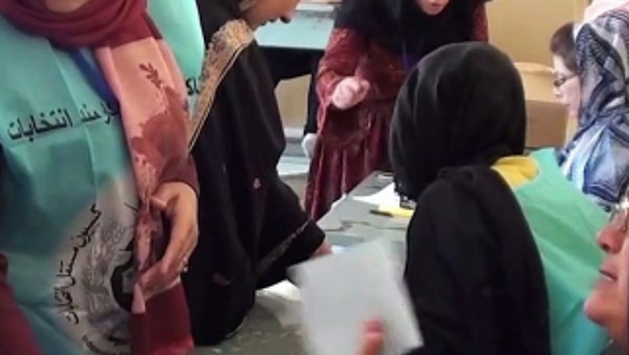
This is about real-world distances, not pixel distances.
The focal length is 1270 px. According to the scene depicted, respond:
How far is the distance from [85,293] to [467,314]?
2.87 feet

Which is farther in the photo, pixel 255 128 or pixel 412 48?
pixel 412 48

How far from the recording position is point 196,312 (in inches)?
75.1

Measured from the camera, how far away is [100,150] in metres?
1.43

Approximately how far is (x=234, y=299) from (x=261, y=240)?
9.7 inches

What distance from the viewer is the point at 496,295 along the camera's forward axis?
2163mm

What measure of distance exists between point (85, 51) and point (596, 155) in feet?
5.89

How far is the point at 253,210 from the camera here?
201 cm

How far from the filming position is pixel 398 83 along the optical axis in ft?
13.1

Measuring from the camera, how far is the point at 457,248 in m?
2.17

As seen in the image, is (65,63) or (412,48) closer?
(65,63)

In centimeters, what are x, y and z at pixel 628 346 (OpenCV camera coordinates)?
(30, 16, 126)

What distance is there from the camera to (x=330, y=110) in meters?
3.92

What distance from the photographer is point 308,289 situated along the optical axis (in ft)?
3.94

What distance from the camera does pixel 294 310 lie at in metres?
2.13

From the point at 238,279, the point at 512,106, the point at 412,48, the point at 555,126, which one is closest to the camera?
the point at 238,279

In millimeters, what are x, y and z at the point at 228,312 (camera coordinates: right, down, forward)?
(-131, 206, 1942)

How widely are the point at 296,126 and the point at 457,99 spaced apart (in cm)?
345

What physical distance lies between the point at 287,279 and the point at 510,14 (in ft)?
12.6

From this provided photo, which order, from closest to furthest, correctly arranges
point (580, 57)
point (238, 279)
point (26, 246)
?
1. point (26, 246)
2. point (238, 279)
3. point (580, 57)

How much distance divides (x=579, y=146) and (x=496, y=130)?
1.78 feet

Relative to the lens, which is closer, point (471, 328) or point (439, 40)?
point (471, 328)

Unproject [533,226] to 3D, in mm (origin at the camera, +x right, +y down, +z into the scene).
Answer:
(372, 83, 2224)
